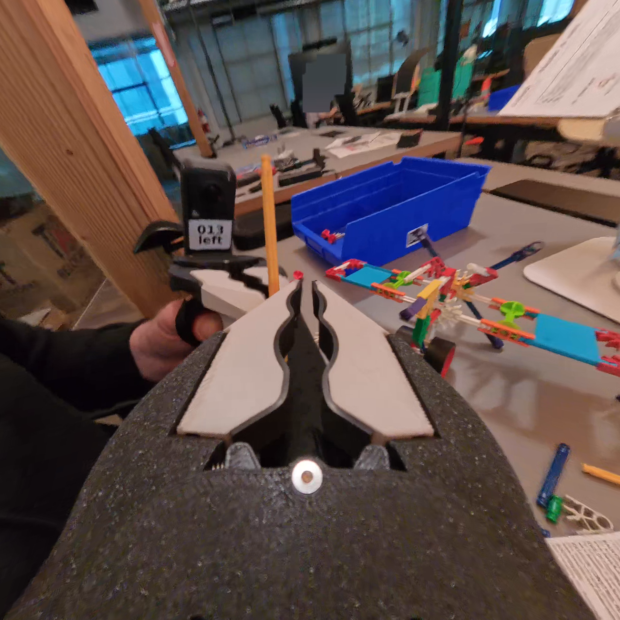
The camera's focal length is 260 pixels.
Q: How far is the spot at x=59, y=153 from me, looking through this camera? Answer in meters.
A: 0.48 meters
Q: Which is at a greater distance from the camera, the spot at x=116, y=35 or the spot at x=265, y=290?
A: The spot at x=116, y=35
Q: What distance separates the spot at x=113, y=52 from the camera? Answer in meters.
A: 4.33 meters
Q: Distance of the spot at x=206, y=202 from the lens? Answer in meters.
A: 0.23 meters
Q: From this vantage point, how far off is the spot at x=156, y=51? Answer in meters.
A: 4.40 meters
